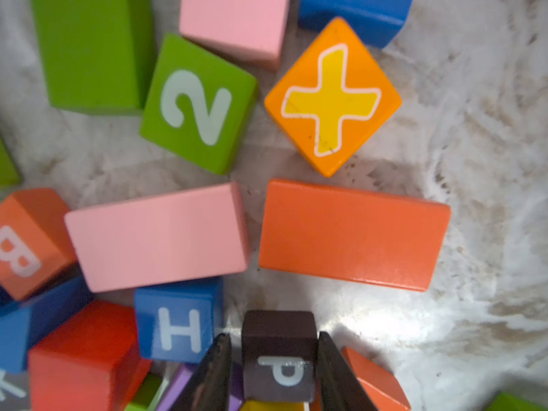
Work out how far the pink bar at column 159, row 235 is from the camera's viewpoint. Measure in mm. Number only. 78
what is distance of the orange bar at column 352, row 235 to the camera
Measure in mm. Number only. 75
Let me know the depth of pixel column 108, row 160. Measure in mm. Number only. 90
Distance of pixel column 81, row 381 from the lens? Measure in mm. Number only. 78
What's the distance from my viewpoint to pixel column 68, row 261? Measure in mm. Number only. 84
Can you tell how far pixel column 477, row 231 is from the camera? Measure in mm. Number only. 89
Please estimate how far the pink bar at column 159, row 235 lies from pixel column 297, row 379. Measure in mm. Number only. 71
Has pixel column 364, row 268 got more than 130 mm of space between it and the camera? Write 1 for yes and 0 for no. 0
